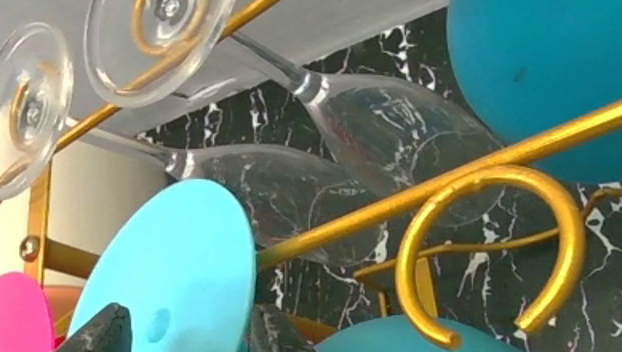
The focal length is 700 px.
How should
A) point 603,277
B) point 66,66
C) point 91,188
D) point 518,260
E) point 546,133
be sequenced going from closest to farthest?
point 546,133, point 66,66, point 603,277, point 518,260, point 91,188

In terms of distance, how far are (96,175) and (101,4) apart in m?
0.33

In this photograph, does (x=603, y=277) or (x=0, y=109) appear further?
(x=603, y=277)

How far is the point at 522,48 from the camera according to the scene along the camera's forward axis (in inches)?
8.85

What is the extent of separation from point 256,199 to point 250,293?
6.98 inches

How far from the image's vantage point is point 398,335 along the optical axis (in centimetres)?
20.8

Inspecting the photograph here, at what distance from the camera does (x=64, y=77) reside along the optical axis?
23.2cm

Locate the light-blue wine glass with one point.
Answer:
(175, 253)

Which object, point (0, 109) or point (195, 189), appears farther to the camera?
point (0, 109)

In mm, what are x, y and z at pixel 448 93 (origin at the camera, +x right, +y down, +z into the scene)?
(102, -61, 553)

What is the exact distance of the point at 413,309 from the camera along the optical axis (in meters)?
0.13

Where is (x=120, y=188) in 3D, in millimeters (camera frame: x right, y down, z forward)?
(-157, 10, 556)

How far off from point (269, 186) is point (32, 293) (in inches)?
5.84

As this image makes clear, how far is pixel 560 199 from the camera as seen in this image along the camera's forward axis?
0.388 feet

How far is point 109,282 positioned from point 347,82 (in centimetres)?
13.8

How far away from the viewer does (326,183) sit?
0.36 meters

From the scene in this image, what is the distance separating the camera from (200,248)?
0.16 metres

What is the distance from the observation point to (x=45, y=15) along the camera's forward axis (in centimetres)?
61.5
